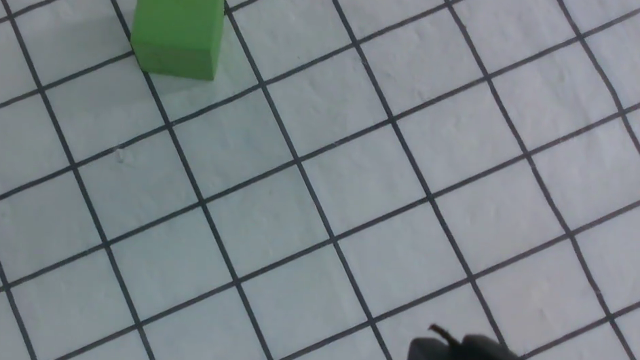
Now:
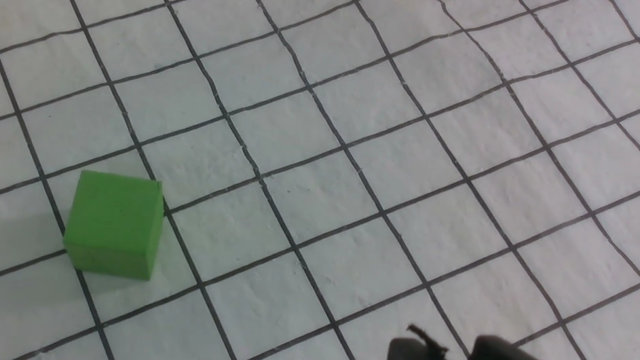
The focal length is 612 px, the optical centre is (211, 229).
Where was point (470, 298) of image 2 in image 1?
[533, 90]
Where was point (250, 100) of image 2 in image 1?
out of view
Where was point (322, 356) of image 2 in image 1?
[379, 150]
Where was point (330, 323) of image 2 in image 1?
[388, 118]
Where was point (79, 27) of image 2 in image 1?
out of view
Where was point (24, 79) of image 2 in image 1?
out of view
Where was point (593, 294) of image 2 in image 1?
out of view
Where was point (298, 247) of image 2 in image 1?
[359, 43]
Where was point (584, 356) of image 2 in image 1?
[638, 145]
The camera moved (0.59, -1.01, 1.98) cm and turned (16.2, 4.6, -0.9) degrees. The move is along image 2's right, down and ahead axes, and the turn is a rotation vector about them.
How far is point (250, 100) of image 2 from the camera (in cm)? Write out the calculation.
Match in image 1: out of view, so can't triangulate
Estimated depth ≈ 32.4 cm
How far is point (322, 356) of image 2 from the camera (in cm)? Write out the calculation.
Match in image 1: (379, 150)
Lens distortion: small
Corrected for the turn = (379, 150) rotated by (-16.2, -4.6, 0.9) degrees = (327, 326)
Disparity in y = 326 − 356 = -30 px
Pixels from centre = 326 − 229 = 97 px
Depth = (focal length × move down − pixels from centre × move ahead) / disparity = (612 × (-1.01) − 97 × 1.98) / (-30) = (-618.12 − 192.06) / (-30) = -810.18 / (-30) = 27.0 cm
